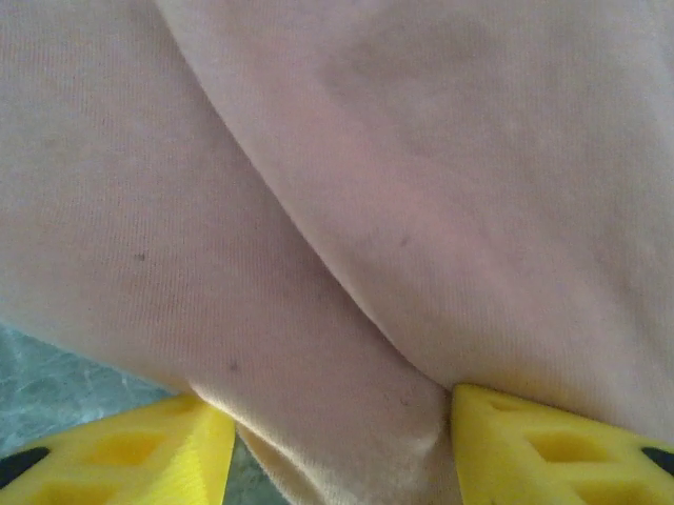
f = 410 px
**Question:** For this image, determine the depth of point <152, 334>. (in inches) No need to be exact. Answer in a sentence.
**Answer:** From the viewpoint of this photo, point <152, 334> is 3 inches away.

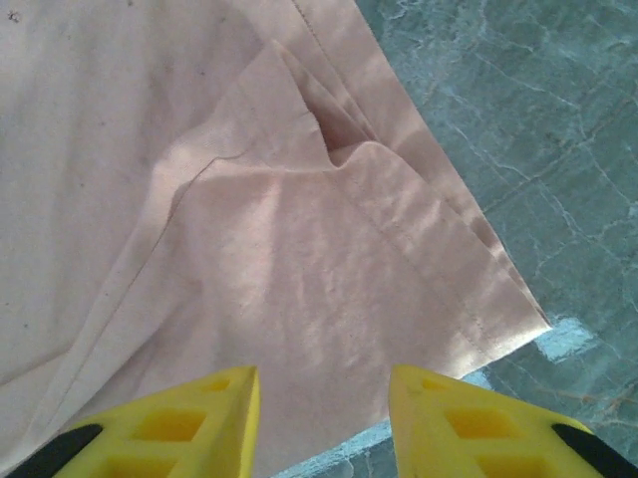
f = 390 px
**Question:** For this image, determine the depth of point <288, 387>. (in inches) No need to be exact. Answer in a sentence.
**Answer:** From the viewpoint of this photo, point <288, 387> is 7 inches away.

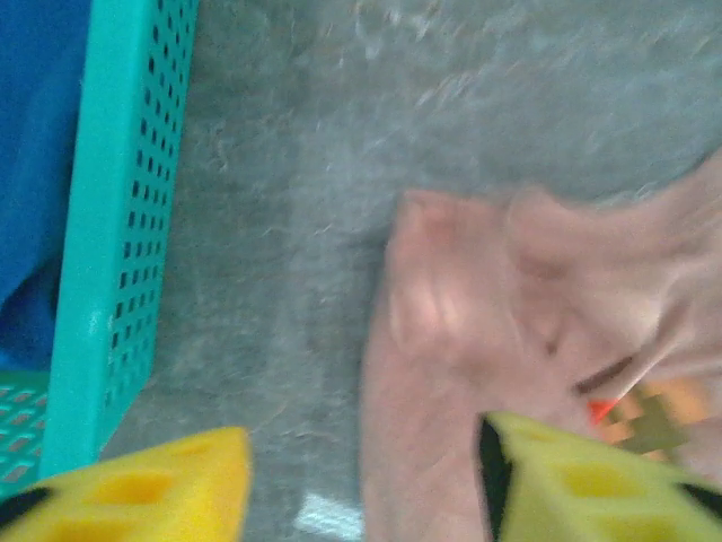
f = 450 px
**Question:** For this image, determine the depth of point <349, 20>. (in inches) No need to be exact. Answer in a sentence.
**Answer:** From the viewpoint of this photo, point <349, 20> is 8 inches away.

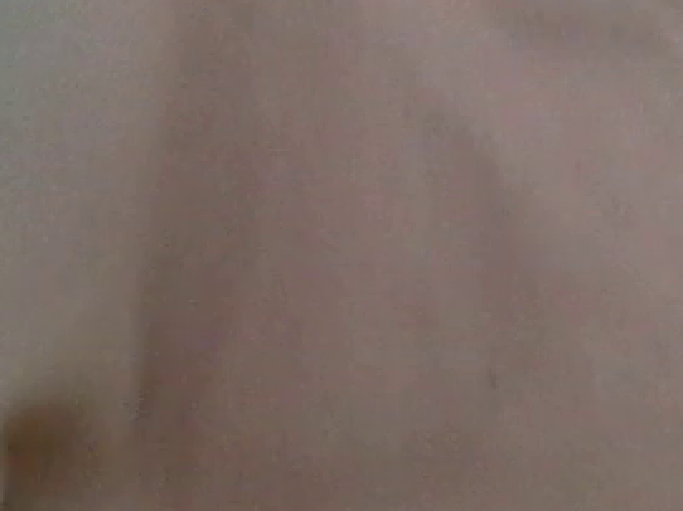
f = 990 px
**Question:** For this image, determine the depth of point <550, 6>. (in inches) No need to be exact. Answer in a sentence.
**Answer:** From the viewpoint of this photo, point <550, 6> is 4 inches away.

